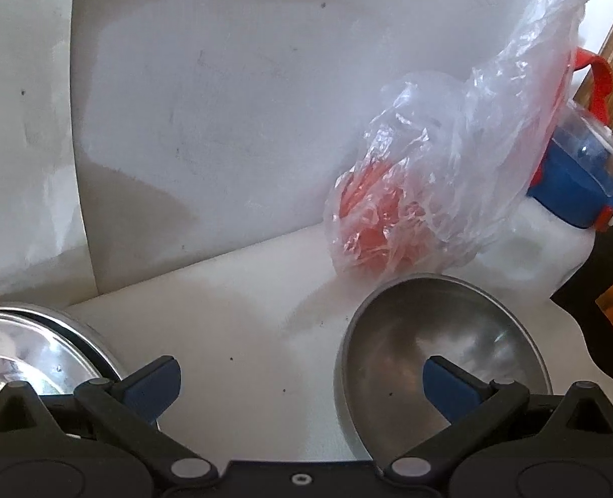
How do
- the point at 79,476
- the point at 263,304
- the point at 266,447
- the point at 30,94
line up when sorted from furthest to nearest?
the point at 263,304 → the point at 266,447 → the point at 30,94 → the point at 79,476

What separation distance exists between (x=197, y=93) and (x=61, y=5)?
7.6 cm

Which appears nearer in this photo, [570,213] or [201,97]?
[201,97]

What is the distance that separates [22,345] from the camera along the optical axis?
0.448 ft

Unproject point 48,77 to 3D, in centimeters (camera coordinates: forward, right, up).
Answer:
(10.5, -9.5, 6.5)

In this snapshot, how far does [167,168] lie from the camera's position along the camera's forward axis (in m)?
0.175

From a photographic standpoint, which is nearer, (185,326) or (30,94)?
(30,94)

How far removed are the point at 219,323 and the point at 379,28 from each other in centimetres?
18.9

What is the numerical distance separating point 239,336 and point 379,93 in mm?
166

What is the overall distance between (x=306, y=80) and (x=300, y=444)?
187 mm

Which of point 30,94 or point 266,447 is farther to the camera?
point 266,447

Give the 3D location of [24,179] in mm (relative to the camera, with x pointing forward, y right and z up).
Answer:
(125, -119, 32)

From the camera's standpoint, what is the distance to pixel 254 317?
0.710 feet

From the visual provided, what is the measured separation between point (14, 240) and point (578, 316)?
693mm

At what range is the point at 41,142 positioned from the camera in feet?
0.395

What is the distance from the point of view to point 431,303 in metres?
0.194

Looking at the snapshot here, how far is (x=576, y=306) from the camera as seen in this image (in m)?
0.493

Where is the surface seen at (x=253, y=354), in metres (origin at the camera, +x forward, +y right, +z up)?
(0.201, -0.029, -0.058)

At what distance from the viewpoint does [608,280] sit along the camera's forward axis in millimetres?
438

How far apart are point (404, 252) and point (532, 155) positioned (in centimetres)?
9.1

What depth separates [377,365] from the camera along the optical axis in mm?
175

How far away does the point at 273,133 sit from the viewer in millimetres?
198

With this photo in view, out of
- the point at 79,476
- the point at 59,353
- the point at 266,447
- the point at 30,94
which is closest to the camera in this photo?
the point at 79,476
